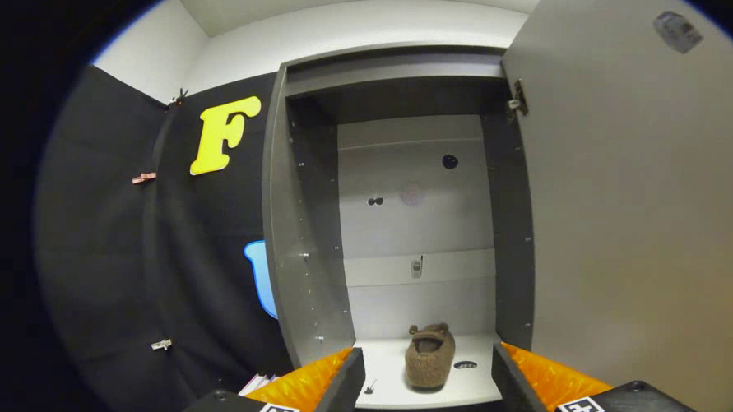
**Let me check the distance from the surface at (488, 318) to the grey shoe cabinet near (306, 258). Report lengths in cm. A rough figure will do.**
44 cm

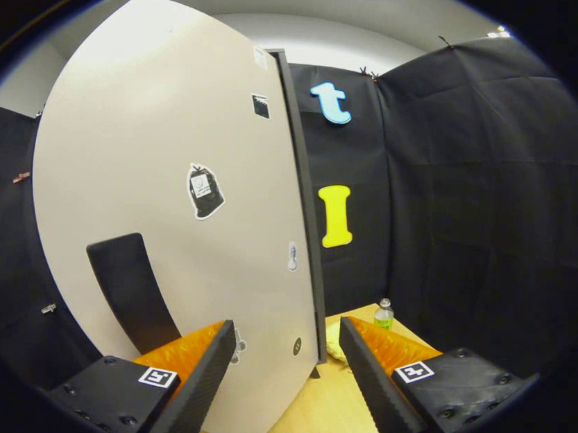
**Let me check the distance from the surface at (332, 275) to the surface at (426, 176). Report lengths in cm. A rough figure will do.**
71 cm

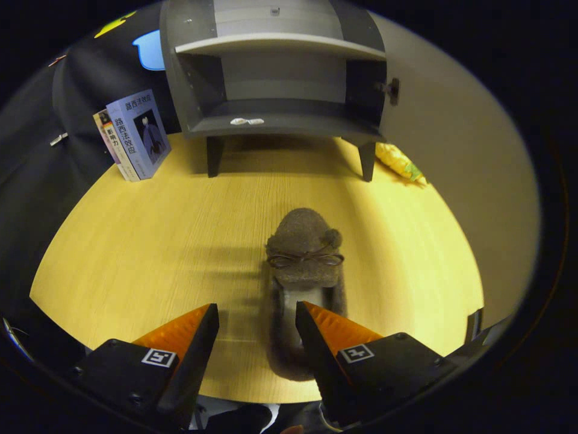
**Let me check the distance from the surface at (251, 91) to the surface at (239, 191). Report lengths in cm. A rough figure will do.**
37 cm

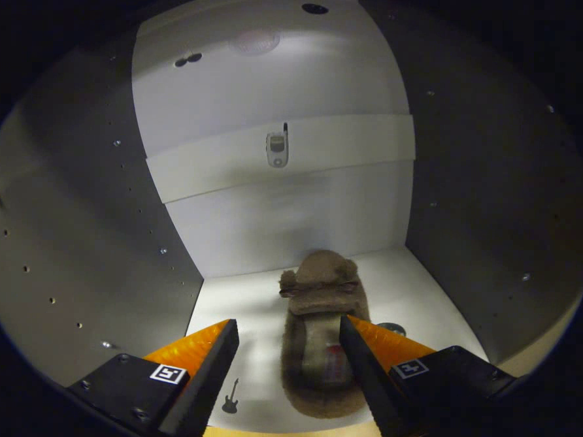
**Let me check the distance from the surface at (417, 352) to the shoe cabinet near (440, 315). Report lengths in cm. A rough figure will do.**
16 cm

